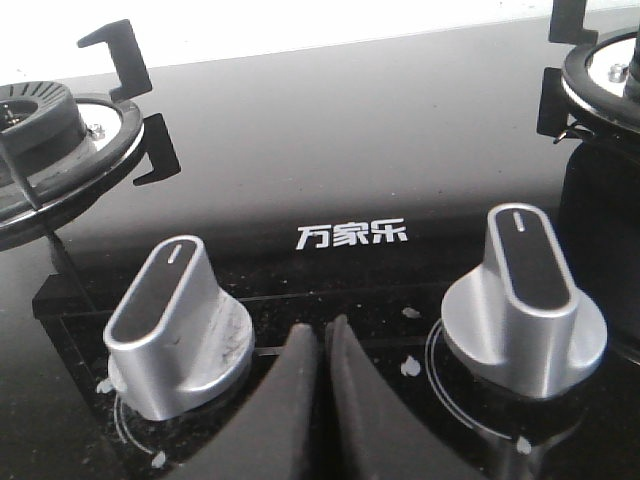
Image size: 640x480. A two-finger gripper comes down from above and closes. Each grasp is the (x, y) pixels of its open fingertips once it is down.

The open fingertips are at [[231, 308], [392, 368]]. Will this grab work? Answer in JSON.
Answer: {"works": false, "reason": "finger_hits_object"}

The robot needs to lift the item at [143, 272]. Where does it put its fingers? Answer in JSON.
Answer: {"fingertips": [[68, 386], [301, 320]]}

